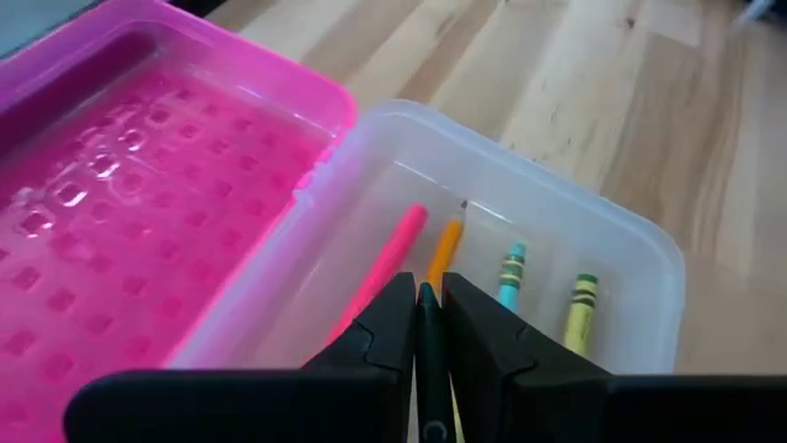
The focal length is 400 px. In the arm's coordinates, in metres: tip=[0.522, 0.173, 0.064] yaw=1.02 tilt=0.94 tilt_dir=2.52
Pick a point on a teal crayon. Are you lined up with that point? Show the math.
Teal crayon: at (510, 273)
Going straight down, the gripper lands at: (409, 346)
Gap right in the image ≈ 0.041 m
Gap up in the image ≈ 0.029 m
Image right, in the arm's axes = (cos(yaw), sin(yaw)) = (cos(1.02), sin(1.02)) = (0.523, 0.852)
Image up, in the arm's axes = (-sin(yaw), cos(yaw)) = (-0.852, 0.523)
Move = gap right · image right + gap up · image up = 0.041 · (0.523, 0.852) + 0.029 · (-0.852, 0.523) = (-0.003, 0.050) m
Goal = tip + move = (0.522, 0.173) + (-0.003, 0.050) = (0.519, 0.223) m
Distance to move = √((-0.003)² + 0.050²) = 0.050 m
Lined up (within 0.02 m)? 0.050 ≥ 0.02, so no
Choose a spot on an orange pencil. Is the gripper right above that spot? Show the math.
Orange pencil: at (445, 244)
Going straight down, the gripper lands at: (409, 346)
Gap right in the image ≈ 0.015 m
Gap up in the image ≈ 0.041 m
Image right, in the arm's axes = (cos(yaw), sin(yaw)) = (cos(1.02), sin(1.02)) = (0.523, 0.852)
Image up, in the arm's axes = (-sin(yaw), cos(yaw)) = (-0.852, 0.523)
Move = gap right · image right + gap up · image up = 0.015 · (0.523, 0.852) + 0.041 · (-0.852, 0.523) = (-0.027, 0.034) m
Goal = tip + move = (0.522, 0.173) + (-0.027, 0.034) = (0.495, 0.207) m
Distance to move = √((-0.027)² + 0.034²) = 0.043 m
Lined up (within 0.02 m)? 0.043 ≥ 0.02, so no
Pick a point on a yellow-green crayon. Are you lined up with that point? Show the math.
Yellow-green crayon: at (581, 307)
Going straight down, the gripper lands at: (409, 346)
Gap right in the image ≈ 0.071 m
Gap up in the image ≈ 0.018 m
Image right, in the arm's axes = (cos(yaw), sin(yaw)) = (cos(1.02), sin(1.02)) = (0.523, 0.852)
Image up, in the arm's axes = (-sin(yaw), cos(yaw)) = (-0.852, 0.523)
Move = gap right · image right + gap up · image up = 0.071 · (0.523, 0.852) + 0.018 · (-0.852, 0.523) = (0.022, 0.070) m
Goal = tip + move = (0.522, 0.173) + (0.022, 0.070) = (0.544, 0.243) m
Distance to move = √(0.022² + 0.070²) = 0.073 m
Lined up (within 0.02 m)? 0.073 ≥ 0.02, so no
